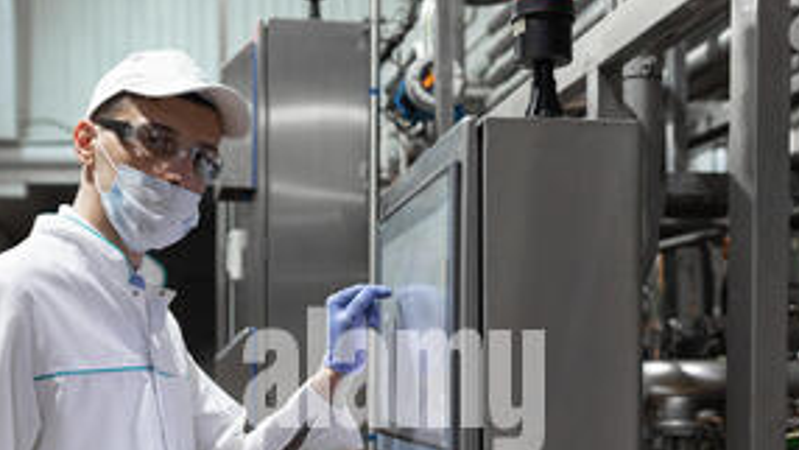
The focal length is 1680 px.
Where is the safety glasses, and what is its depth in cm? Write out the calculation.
Location: (166, 146)
Endpoints: (96, 118), (222, 169)
Span in pixels = √((222 − 96)² + (169 − 118)²) = 136 px
True span ≈ 16.3 cm
Depth = focal length × true span ÷ span in pixels = 1680 × 16.3 ÷ 136 = 201.4 cm
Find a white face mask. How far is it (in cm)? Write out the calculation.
Location: (146, 208)
Endpoints: (99, 149), (188, 233)
Span in pixels = √((188 − 99)² + (233 − 149)²) = 122 px
True span ≈ 14.8 cm
Depth = focal length × true span ÷ span in pixels = 1680 × 14.8 ÷ 122 = 203.8 cm
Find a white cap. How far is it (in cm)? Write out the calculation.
Location: (171, 85)
Endpoints: (110, 71), (247, 104)
Span in pixels = √((247 − 110)² + (104 − 71)²) = 141 px
True span ≈ 16.8 cm
Depth = focal length × true span ÷ span in pixels = 1680 × 16.8 ÷ 141 = 200.2 cm
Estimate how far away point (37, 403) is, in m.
1.96
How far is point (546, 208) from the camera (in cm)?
195.2
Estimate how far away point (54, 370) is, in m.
1.97
